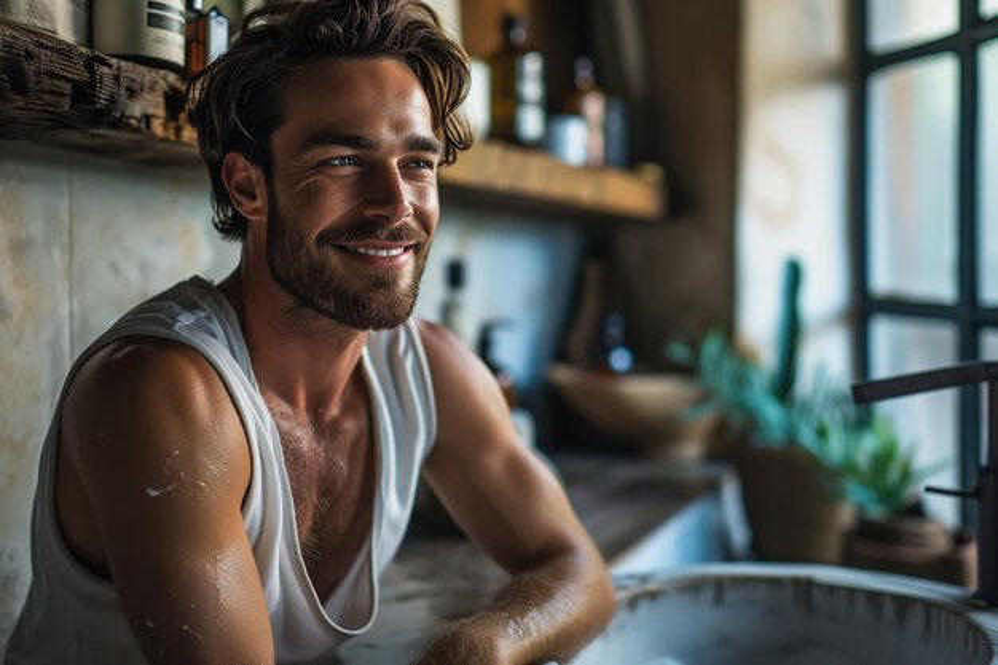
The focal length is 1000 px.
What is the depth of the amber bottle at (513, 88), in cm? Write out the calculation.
Endpoints: (516, 16), (517, 143)
Real span ~ 21.7 cm
Apparent span = sqrt((517 - 516)**2 + (143 - 16)**2) = 127 px
Distance = focal length * real span / apparent span = 1000 * 21.7 / 127 = 170.9 cm
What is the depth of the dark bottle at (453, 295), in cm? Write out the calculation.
Endpoints: (457, 256), (450, 330)
Real span ~ 12.5 cm
Apparent span = sqrt((457 - 450)**2 + (330 - 256)**2) = 74 px
Distance = focal length * real span / apparent span = 1000 * 12.5 / 74 = 168.9 cm
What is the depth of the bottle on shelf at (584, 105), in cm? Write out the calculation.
Endpoints: (587, 57), (587, 164)
Real span ~ 20.9 cm
Apparent span = 164 - 57 = 107 px
Distance = focal length * real span / apparent span = 1000 * 20.9 / 107 = 195.3 cm
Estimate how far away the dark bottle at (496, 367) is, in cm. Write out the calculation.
Endpoints: (503, 318), (509, 406)
Real span ~ 15.0 cm
Apparent span = sqrt((509 - 503)**2 + (406 - 318)**2) = 88 px
Distance = focal length * real span / apparent span = 1000 * 15.0 / 88 = 170.5 cm
